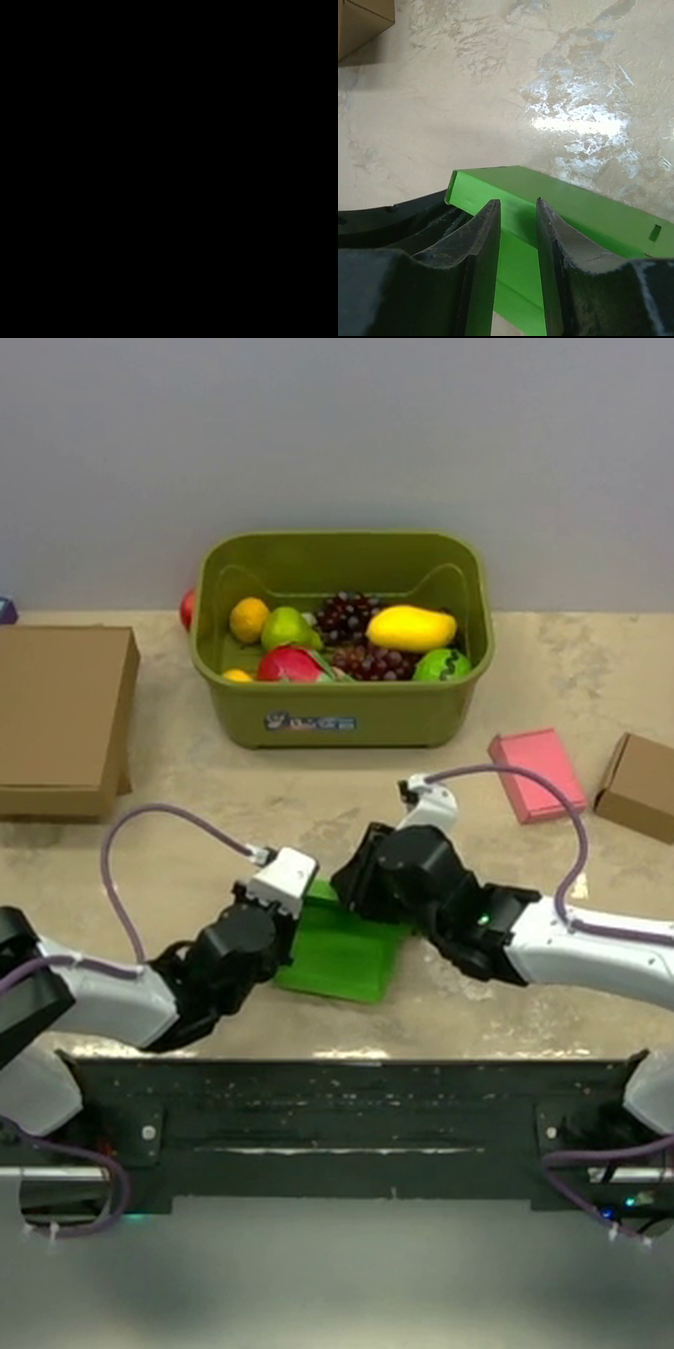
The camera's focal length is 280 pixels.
The raised green wall seen at x=598, y=210 appears at a camera distance of 170 millimetres.
Between the point at x=495, y=316 and the point at x=364, y=39, the object deeper in the scene is the point at x=364, y=39.
In camera coordinates, the point at x=420, y=141 has a depth of 340 millimetres.
The Euclidean distance from the point at x=364, y=39 to the point at x=420, y=141 measures 194 millimetres.
The estimated depth of the point at x=570, y=221 from the camera is 143 millimetres.
The point at x=572, y=77 lies at roughly 227 millimetres from the camera.
From where the picture was taken, the point at x=440, y=208 is about 201 millimetres away.
Measured from the camera, the point at x=612, y=113 is 207 millimetres away.
